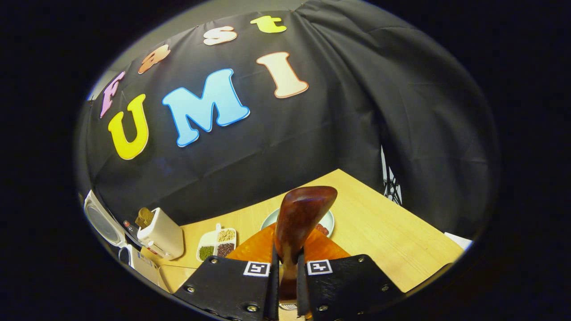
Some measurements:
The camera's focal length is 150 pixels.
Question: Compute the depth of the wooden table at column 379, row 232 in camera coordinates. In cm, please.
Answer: about 24.8 centimetres

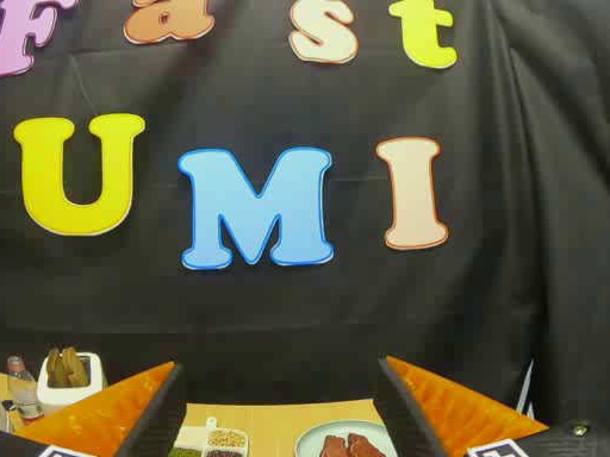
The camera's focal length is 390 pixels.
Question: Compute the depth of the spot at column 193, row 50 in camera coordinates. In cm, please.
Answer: about 84.8 centimetres

